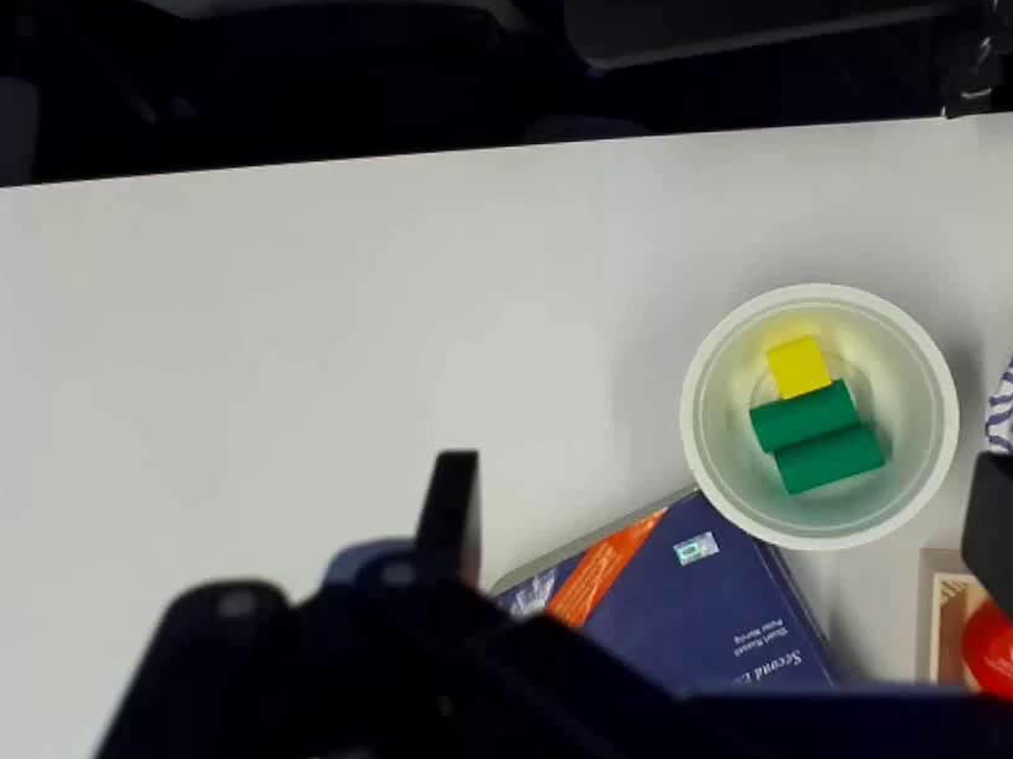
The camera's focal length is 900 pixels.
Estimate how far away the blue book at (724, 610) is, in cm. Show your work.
Physical span ≈ 16.6 cm
Edges: (580, 541), (830, 661)
Span in pixels = √((830 − 580)² + (661 − 541)²) = 277 px
Depth = focal length × physical span ÷ span in pixels = 900 × 16.6 ÷ 277 = 53.9 cm
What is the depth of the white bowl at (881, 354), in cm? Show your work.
Physical span ≈ 15.5 cm
Edges: (680, 417), (958, 417)
Span in pixels = 958 − 680 = 278 px
Depth = focal length × physical span ÷ span in pixels = 900 × 15.5 ÷ 278 = 50.2 cm
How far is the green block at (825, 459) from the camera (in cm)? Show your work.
Physical span ≈ 6.0 cm
Edges: (780, 474), (876, 443)
Span in pixels = √((876 − 780)² + (474 − 443)²) = 101 px
Depth = focal length × physical span ÷ span in pixels = 900 × 6.0 ÷ 101 = 53.5 cm
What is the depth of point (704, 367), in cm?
54.4
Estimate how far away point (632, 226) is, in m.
0.61
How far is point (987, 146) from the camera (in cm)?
54.7
